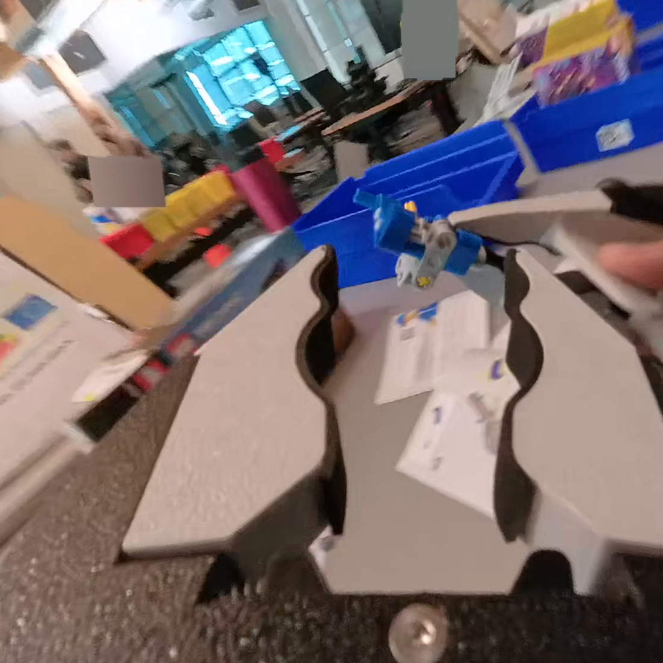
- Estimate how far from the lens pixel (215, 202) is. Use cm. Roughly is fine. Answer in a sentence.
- The camera is separated from pixel (215, 202) by 213 cm.
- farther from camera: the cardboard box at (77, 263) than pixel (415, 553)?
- yep
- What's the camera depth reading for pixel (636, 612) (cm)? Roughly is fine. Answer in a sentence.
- From the viewpoint of this photo, pixel (636, 612) is 5 cm away.
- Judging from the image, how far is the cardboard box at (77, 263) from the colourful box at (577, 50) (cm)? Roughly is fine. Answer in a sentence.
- The colourful box at (577, 50) lies at a distance from the cardboard box at (77, 263) of about 67 cm.
